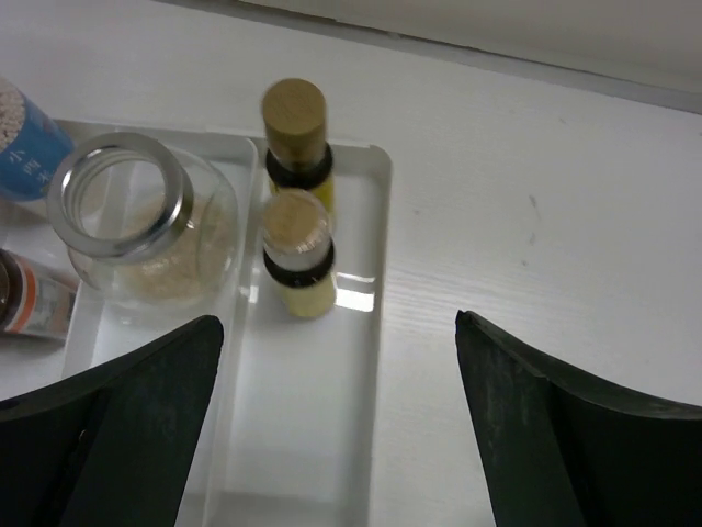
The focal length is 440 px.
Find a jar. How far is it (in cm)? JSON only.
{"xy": [159, 251], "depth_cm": 22.1}
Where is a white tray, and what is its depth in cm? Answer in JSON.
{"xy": [283, 452], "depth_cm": 29.1}
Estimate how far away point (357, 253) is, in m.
0.329
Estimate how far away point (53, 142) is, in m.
0.265
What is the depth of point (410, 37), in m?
0.396
